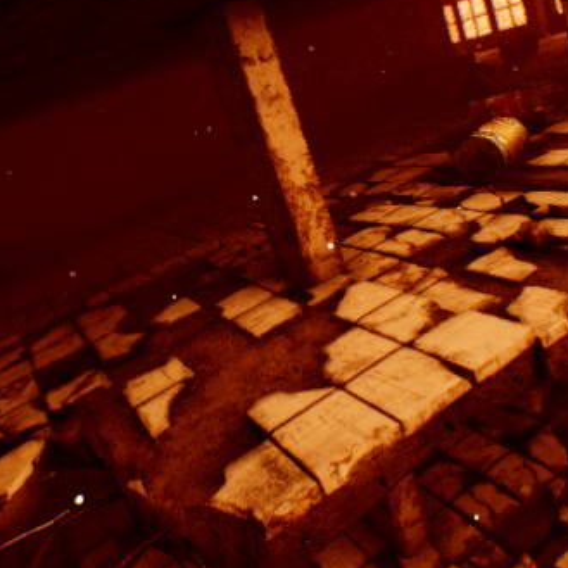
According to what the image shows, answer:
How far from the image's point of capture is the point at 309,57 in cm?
1341

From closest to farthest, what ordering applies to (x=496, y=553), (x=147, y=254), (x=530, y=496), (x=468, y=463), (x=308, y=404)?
1. (x=308, y=404)
2. (x=496, y=553)
3. (x=530, y=496)
4. (x=468, y=463)
5. (x=147, y=254)

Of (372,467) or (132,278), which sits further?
(132,278)

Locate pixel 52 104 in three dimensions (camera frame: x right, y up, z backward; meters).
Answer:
(-3.64, 2.81, -7.96)

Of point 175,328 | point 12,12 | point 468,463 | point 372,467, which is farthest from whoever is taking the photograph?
point 468,463

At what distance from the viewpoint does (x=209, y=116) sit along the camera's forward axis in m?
12.4

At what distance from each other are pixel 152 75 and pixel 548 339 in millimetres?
8491

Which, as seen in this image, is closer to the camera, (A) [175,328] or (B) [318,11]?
(A) [175,328]

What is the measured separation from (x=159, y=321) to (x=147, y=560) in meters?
3.47

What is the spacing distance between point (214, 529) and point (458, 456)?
5.00 m

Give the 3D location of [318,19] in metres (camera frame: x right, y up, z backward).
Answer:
(0.75, 5.91, -11.69)

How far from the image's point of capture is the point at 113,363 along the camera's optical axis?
5.17m

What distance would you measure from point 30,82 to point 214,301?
2.85 metres

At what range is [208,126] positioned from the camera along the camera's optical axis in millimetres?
12378

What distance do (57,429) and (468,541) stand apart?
4.37 meters

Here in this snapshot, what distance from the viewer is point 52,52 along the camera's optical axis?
387cm

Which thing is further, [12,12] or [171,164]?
[171,164]

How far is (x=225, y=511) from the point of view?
3.09 m

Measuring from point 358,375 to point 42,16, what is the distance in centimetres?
286

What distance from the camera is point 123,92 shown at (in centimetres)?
1123

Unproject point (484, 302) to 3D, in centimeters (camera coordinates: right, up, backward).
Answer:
(140, -9, -423)

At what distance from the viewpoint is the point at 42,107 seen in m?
7.89

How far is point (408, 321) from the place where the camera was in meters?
4.16
